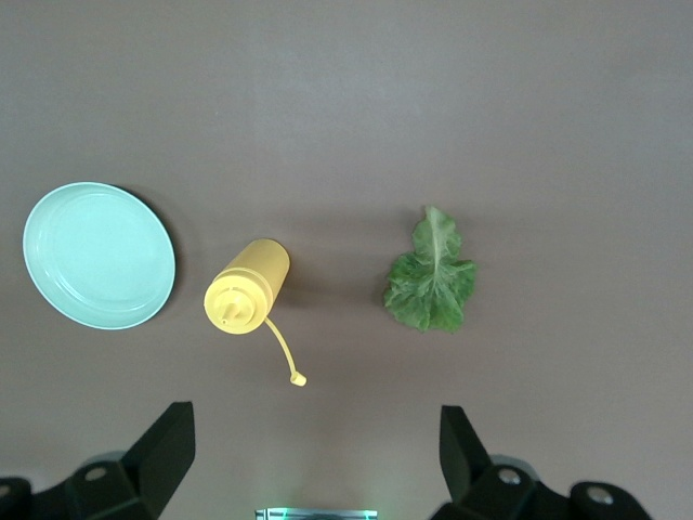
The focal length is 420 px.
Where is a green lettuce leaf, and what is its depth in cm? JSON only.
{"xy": [432, 278], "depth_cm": 54.5}
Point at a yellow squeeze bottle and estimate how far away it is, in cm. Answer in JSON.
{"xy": [247, 286], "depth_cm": 40.1}
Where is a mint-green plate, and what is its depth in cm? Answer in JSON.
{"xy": [97, 255], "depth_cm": 56.1}
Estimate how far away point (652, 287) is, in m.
0.558
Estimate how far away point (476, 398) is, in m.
0.611
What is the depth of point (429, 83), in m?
0.498
